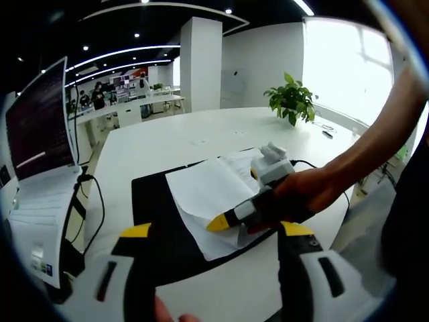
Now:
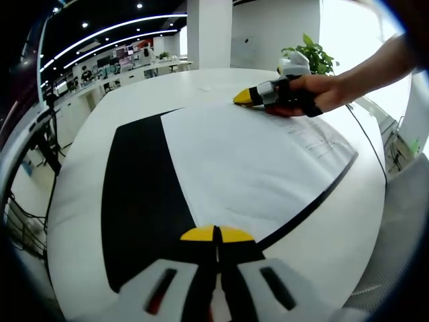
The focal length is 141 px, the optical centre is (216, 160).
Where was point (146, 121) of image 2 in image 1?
[154, 177]
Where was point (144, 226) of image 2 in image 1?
[167, 251]
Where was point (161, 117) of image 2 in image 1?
[166, 175]
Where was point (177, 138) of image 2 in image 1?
[180, 196]
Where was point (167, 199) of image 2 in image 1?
[179, 236]
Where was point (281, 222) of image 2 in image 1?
[242, 247]
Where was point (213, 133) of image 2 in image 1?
[204, 193]
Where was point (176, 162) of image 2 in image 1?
[182, 214]
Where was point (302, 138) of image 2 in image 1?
hidden
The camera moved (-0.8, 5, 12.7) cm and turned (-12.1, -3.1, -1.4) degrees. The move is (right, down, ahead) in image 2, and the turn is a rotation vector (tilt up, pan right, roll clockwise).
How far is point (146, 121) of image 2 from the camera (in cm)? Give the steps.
Same point in image 1: (154, 177)
Lens distortion: too large to triangulate
Depth ≈ 27.6 cm
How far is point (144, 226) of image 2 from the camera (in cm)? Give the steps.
Same point in image 1: (167, 251)
Lens distortion: too large to triangulate
Depth ≈ 11.8 cm
